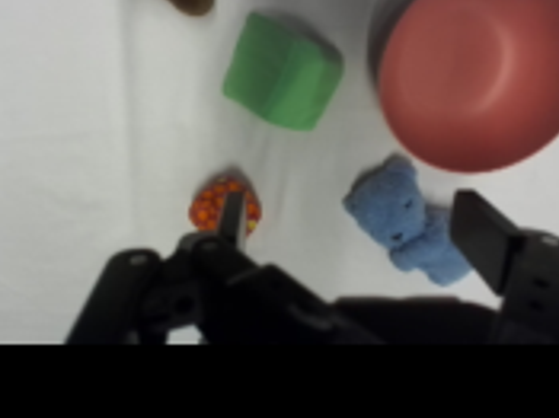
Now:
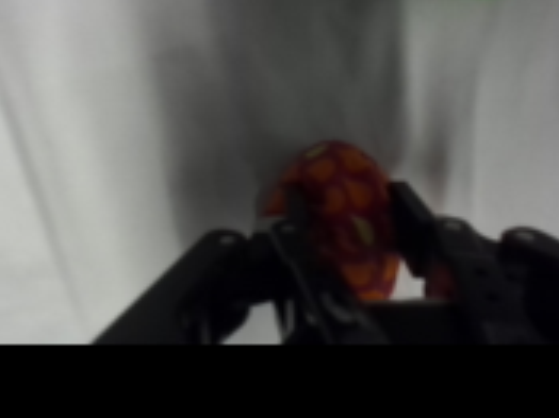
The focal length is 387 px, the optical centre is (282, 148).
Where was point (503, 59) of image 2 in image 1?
[312, 153]
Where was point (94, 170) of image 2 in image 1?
[133, 165]
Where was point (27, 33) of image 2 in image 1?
[120, 107]
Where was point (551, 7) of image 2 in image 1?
[333, 137]
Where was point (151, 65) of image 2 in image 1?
[168, 128]
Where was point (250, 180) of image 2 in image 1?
[200, 182]
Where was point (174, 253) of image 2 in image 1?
[160, 207]
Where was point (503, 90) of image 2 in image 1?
[312, 166]
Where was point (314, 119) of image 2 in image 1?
[231, 162]
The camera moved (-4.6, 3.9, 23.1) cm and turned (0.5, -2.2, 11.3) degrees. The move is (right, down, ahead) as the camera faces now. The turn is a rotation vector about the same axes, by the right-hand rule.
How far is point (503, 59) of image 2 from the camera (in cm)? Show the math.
Match in image 1: (312, 153)
Lens distortion: small
With the camera's turn undone = (312, 153) rotated by (-0.5, 2.2, -11.3) degrees = (328, 149)
Shift in x = 328 − 503 = -175 px
Pixels from centre = 328 − 282 = 46 px
Depth = (focal length × move right − pixels from centre × move ahead) / shift = (387 × (-4.6) − 46 × 23.1) / (-175) = (-1780.2 − 1062.6) / (-175) = -2842.8 / (-175) = 16.2 cm
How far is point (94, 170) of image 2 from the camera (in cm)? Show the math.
Match in image 1: (133, 165)
Lens distortion: small
With the camera's turn undone = (133, 165) rotated by (-0.5, 2.2, -11.3) degrees = (156, 195)
Shift in x = 156 − 94 = 62 px
Pixels from centre = 156 − 282 = -126 px
Depth = (focal length × move right − pixels from centre × move ahead) / shift = (387 × (-4.6) − (-126) × 23.1) / 62 = (-1780.2 − (-2910.6)) / 62 = 1130.4 / 62 = 18.2 cm
